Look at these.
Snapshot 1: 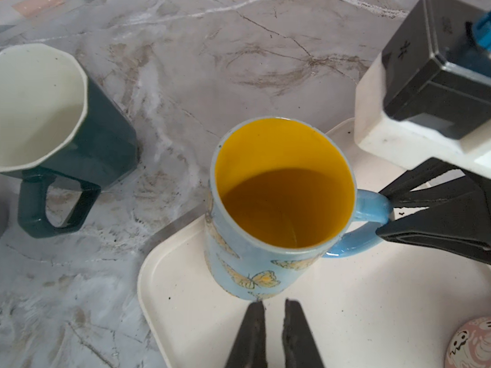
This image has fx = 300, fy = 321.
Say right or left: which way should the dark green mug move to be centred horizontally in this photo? Right
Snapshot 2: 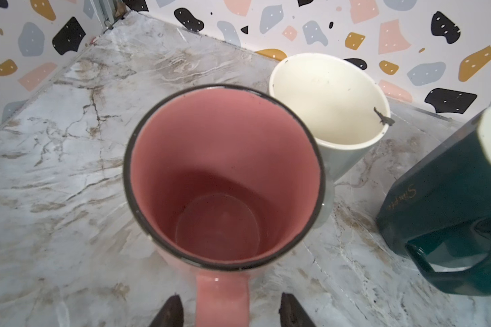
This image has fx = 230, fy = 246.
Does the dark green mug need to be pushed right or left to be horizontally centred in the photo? Left
